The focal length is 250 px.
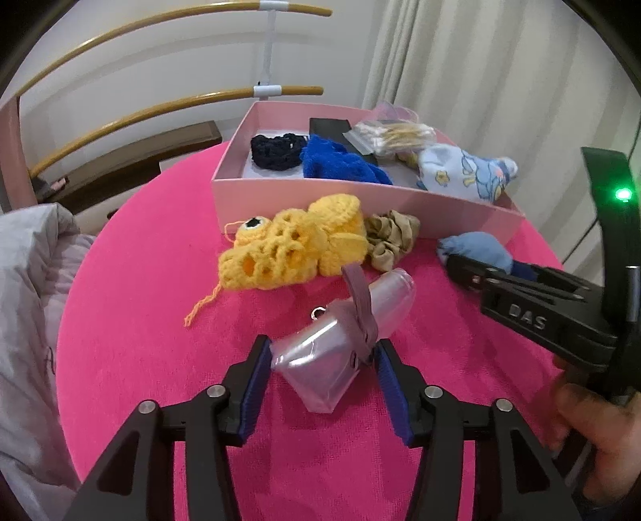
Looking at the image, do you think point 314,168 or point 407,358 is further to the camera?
point 314,168

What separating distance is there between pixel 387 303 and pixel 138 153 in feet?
4.661

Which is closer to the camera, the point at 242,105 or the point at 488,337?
the point at 488,337

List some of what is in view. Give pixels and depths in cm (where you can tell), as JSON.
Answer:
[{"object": "mauve strap", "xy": [361, 305], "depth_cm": 9.9}, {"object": "pink tablecloth", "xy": [140, 301], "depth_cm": 13.4}, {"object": "pink box", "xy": [284, 194], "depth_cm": 15.6}, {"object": "clear plastic pouch", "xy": [345, 341]}, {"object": "yellow crocheted toy", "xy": [293, 245], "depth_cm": 11.6}, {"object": "tan scrunchie", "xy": [391, 239], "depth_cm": 15.8}]

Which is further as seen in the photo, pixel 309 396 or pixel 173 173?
pixel 173 173

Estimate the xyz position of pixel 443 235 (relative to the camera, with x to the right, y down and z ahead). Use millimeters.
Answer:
(100, -31, 188)

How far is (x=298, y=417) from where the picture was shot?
0.105 metres

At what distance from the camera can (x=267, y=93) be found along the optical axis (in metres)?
0.954

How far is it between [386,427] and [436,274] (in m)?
0.113

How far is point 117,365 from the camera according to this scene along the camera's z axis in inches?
4.12

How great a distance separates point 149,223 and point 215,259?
3.31 inches

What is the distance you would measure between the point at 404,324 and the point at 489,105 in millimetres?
1226

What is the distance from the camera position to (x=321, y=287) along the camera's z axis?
156 mm

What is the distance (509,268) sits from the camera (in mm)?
147

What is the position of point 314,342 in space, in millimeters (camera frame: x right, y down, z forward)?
(-2, 27, 96)

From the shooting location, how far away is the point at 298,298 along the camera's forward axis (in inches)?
5.85

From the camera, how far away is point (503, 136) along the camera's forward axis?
2.554 feet

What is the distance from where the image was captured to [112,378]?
0.326ft
